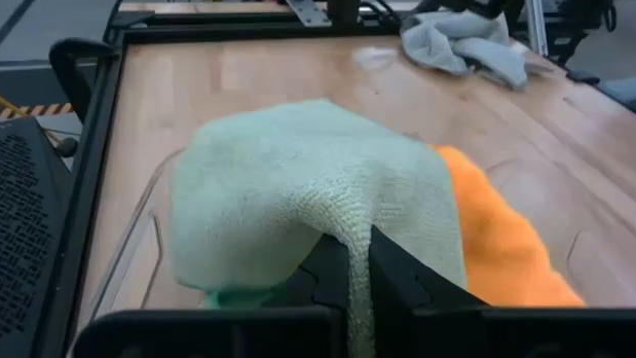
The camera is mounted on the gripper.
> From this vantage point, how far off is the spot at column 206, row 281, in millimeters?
That's 129 mm.
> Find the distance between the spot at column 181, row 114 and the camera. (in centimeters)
Somewhere near 39.9 cm.
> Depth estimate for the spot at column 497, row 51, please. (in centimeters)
Around 52.8 cm.
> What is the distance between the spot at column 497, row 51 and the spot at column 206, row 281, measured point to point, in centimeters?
approx 57.2 cm
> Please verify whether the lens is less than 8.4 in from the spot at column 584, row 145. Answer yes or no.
No.
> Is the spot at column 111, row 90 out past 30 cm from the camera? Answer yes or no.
Yes.
